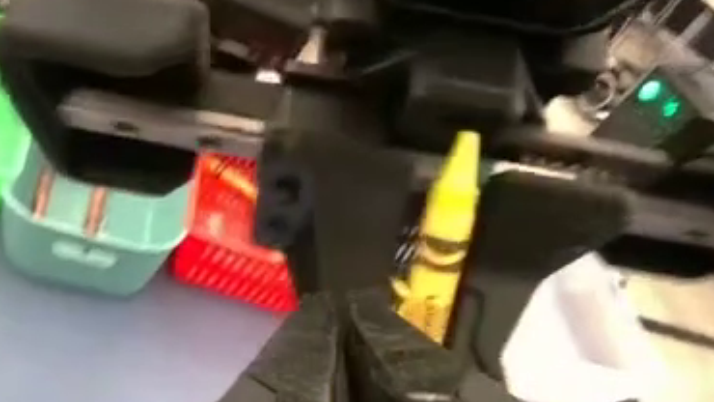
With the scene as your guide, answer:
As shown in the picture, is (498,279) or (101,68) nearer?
(101,68)

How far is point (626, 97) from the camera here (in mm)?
3621

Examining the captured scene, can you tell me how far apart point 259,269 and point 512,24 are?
269 mm

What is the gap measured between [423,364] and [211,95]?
3.67 inches

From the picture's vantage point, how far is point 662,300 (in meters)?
2.693

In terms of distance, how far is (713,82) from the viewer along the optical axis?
10.981ft

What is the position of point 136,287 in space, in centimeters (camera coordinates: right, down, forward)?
(-13.2, 5.1, 35.8)

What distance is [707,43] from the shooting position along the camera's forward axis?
11.412 ft

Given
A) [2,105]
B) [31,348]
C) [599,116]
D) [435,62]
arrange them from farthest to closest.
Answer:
[599,116]
[2,105]
[31,348]
[435,62]

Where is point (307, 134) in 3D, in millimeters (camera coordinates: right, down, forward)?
(-11, -14, 134)

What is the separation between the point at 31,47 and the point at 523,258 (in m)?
0.111

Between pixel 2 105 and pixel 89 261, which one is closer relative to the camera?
pixel 89 261

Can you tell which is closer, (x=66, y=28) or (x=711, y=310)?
(x=66, y=28)

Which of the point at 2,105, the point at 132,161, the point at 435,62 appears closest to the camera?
the point at 435,62

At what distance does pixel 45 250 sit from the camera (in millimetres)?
317

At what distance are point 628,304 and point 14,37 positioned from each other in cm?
50.3

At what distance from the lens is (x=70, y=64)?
0.397 ft

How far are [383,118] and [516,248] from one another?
0.042 m

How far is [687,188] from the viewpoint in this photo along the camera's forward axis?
167 millimetres

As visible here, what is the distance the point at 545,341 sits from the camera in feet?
1.804

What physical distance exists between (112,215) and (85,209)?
1.8 cm

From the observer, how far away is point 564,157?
0.160 m

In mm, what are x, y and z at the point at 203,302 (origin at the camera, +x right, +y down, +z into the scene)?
(-100, 66, 395)
